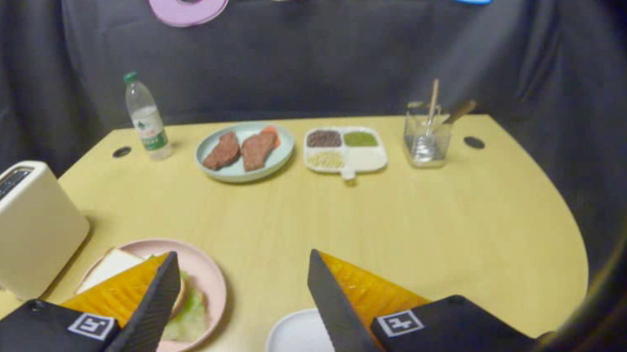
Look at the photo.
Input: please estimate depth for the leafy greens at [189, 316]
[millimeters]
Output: About 231 millimeters.
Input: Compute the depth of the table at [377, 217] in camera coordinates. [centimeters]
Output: About 40.1 centimeters.
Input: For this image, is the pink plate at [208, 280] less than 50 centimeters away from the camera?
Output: Yes.
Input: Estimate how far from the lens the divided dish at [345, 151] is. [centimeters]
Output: About 52.3 centimeters.
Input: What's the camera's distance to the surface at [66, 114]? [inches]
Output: About 23.2 inches.
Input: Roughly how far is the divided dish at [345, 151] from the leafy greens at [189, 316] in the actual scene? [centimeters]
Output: About 41.3 centimeters.
